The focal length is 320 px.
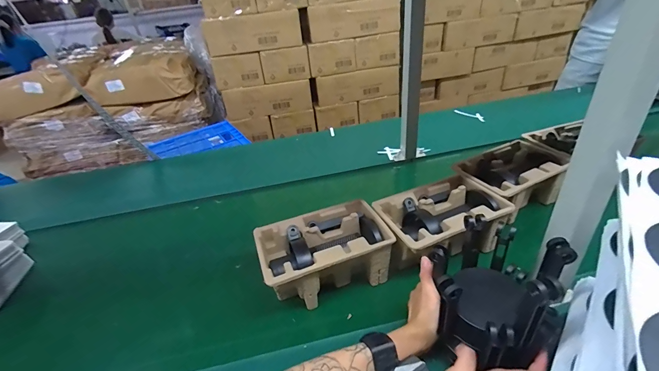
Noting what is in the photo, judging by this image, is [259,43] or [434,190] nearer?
[434,190]

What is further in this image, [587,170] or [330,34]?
[330,34]

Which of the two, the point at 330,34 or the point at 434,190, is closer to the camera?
the point at 434,190

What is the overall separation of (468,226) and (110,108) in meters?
2.06

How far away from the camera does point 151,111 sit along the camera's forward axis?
5.932ft

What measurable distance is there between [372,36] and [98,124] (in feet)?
5.39

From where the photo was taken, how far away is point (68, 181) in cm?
102.7

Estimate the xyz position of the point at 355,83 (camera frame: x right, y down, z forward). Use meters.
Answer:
(0.148, -0.592, 1.831)

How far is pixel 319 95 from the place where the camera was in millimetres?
1859

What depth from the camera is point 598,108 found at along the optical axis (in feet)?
1.18

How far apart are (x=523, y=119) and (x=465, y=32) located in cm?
121.4

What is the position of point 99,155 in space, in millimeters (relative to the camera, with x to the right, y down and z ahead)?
(-1348, -176, 1845)

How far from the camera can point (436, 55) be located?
6.876 feet

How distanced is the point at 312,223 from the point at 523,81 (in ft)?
8.25

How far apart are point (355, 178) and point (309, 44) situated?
1.14m

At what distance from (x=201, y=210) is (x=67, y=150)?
1530mm

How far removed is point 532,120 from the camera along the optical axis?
1.13 meters

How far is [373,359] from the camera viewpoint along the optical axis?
379mm

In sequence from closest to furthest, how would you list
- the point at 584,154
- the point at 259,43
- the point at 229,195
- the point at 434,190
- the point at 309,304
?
the point at 584,154 → the point at 309,304 → the point at 434,190 → the point at 229,195 → the point at 259,43

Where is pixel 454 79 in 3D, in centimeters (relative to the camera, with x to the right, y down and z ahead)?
(89.2, -76.0, 225.4)

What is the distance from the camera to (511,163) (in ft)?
2.42

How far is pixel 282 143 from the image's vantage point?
1.14m

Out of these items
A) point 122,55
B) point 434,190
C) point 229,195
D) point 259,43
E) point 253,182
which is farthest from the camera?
point 122,55
